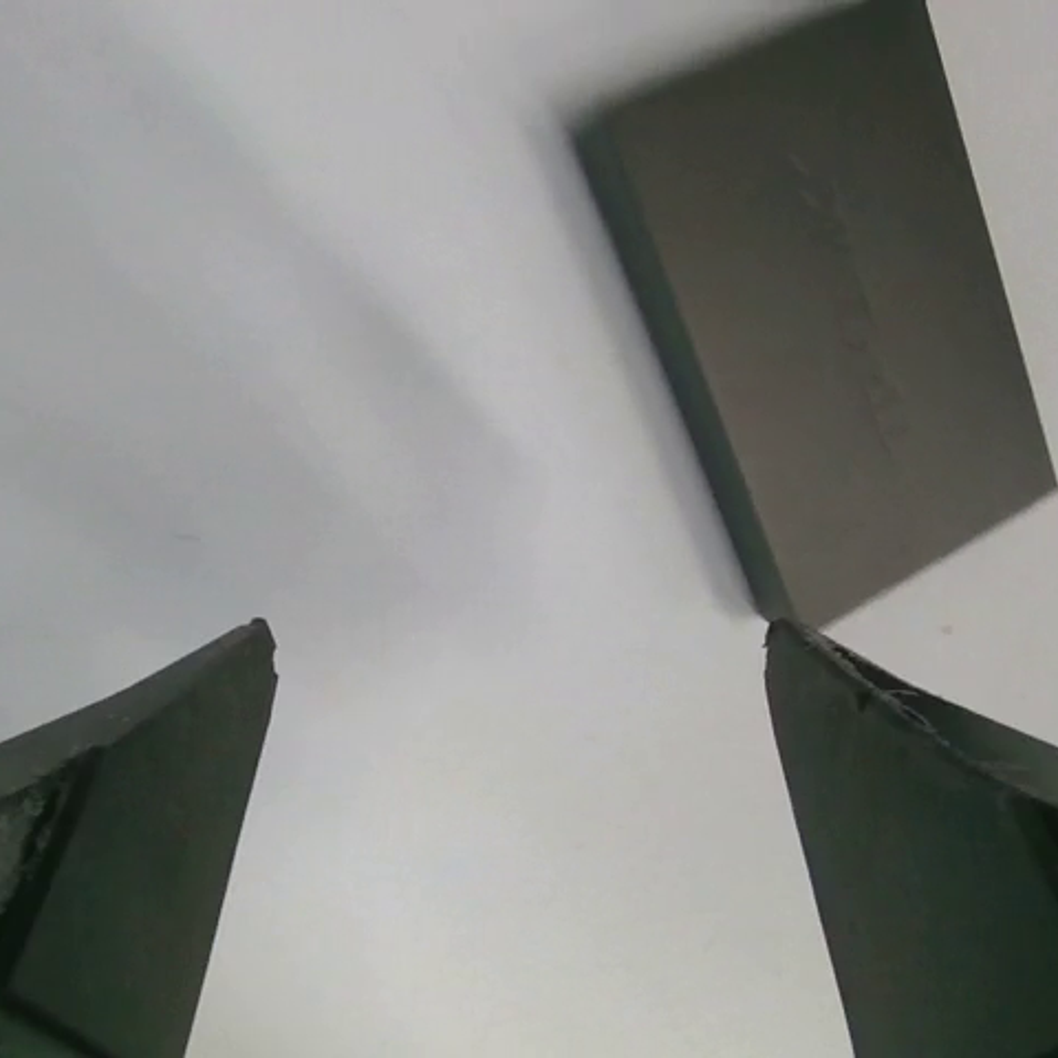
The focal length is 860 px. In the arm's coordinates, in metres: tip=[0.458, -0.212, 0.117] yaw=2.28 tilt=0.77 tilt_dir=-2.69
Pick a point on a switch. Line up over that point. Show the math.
Switch: at (827, 309)
Going straight down, the gripper lands at: (435, 552)
Error right in the image ≈ 0.110 m
Error up in the image ≈ 0.067 m
Image right, in the arm's axes = (cos(yaw), sin(yaw)) = (cos(2.28), sin(2.28)) = (-0.651, 0.759)
Image up, in the arm's axes = (-sin(yaw), cos(yaw)) = (-0.759, -0.651)
Move = error right × image right + error up × image up = 0.110 × (-0.651, 0.759) + 0.067 × (-0.759, -0.651) = (-0.122, 0.040) m
Target = tip + move = (0.458, -0.212) + (-0.122, 0.040) = (0.336, -0.172) m
Length of the move = √((-0.122)² + 0.040²) = 0.128 m
Lined up to begin with (within 0.02 m)? 0.128 ≥ 0.02, so no
